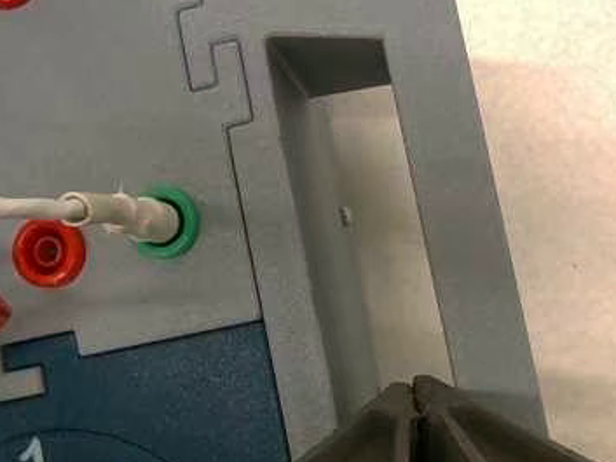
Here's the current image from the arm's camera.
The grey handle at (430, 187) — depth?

13.4 centimetres

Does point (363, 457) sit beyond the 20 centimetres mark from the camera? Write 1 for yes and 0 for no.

0

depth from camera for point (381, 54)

14.5 centimetres

